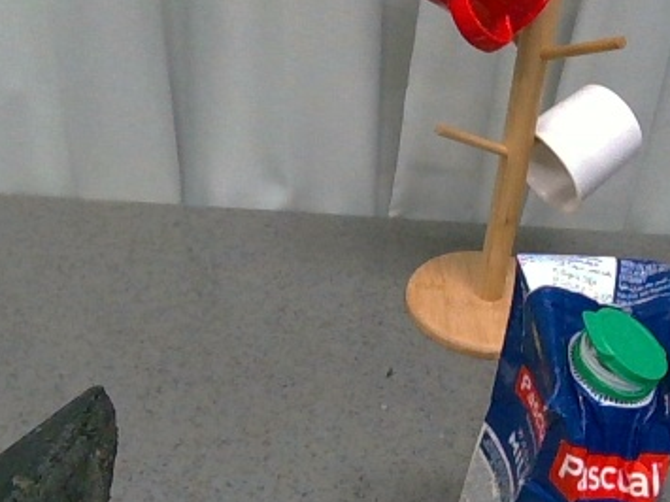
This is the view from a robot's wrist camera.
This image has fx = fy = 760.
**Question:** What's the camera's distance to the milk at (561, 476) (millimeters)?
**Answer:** 246 millimeters

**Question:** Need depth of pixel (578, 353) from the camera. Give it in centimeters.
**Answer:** 25.3 centimeters

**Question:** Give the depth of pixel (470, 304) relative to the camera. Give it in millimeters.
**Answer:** 575 millimeters

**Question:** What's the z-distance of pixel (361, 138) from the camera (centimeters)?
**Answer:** 66.7 centimeters

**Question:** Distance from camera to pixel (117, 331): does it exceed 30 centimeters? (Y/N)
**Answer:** Y

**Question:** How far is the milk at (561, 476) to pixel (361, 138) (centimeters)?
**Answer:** 45.8 centimeters

